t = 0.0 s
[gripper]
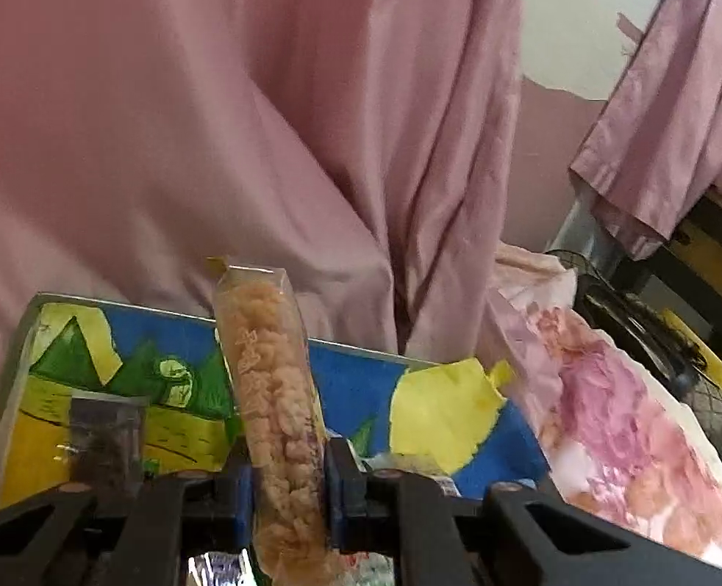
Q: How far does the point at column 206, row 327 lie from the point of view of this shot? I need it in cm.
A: 34.7
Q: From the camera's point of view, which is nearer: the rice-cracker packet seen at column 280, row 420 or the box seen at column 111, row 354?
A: rice-cracker packet
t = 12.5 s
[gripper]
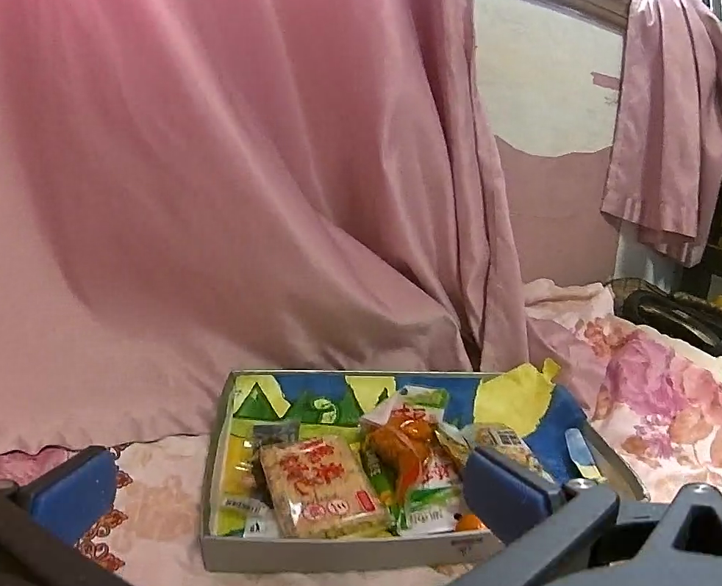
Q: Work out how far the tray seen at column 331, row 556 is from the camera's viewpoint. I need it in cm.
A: 33.6
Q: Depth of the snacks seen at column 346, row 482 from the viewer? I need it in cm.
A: 39.3
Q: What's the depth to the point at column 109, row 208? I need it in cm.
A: 47.3
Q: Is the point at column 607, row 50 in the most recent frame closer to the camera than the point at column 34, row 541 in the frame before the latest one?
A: No.
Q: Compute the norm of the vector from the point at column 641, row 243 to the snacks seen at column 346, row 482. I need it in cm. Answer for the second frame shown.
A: 78.3
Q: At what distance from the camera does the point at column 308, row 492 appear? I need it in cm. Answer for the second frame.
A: 37.9
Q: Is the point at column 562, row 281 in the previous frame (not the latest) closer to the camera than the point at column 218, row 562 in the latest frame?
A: No.
